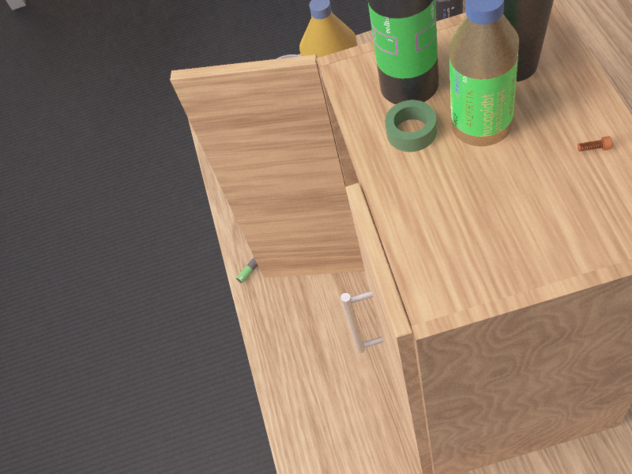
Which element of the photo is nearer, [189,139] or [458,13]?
[458,13]

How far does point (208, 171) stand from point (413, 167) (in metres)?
0.709

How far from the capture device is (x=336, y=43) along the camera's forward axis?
1112mm

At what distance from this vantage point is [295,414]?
3.580ft

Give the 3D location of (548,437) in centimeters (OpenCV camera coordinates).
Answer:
(29.9, 25.8, 96.7)

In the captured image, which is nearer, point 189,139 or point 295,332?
point 295,332

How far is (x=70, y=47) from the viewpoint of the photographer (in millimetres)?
2980

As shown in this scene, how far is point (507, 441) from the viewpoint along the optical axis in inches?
36.81

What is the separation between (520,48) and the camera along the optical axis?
2.307ft

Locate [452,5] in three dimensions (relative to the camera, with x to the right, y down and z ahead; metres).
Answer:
(0.251, -0.426, 1.386)

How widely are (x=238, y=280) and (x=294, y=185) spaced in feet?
0.911

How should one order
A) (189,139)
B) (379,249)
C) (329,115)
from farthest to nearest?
1. (189,139)
2. (329,115)
3. (379,249)

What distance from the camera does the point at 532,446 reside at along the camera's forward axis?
98.6 centimetres

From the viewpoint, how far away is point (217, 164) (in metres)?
0.963

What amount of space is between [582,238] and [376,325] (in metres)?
0.534

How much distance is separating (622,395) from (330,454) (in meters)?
0.395

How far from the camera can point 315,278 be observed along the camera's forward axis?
1204mm
